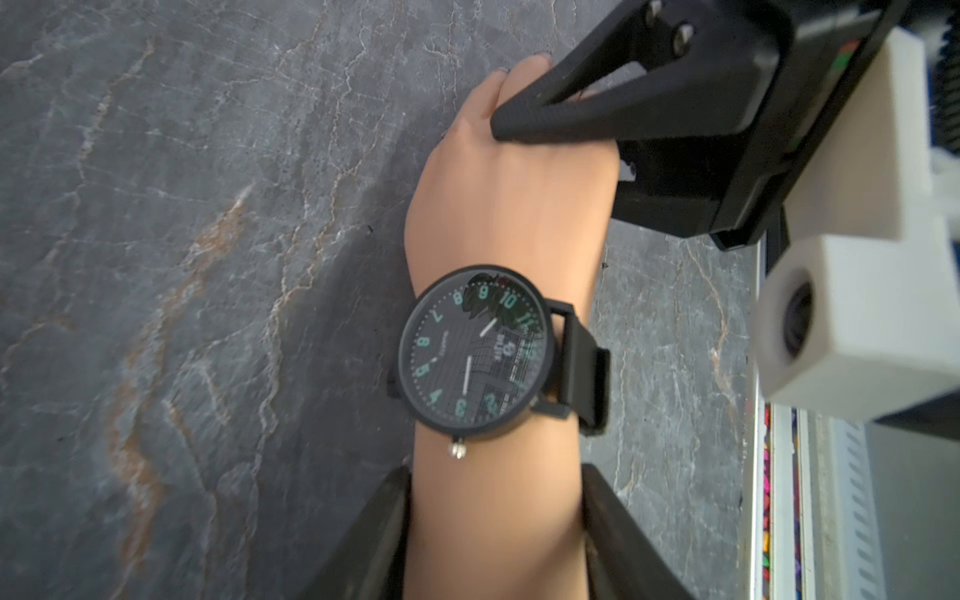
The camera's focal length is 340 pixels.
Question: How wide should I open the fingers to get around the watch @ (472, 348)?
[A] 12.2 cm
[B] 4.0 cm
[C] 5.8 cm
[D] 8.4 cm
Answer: [B]

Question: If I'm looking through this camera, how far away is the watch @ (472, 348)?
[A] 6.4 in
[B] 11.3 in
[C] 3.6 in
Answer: [C]

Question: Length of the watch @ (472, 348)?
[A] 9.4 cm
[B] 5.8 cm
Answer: [B]

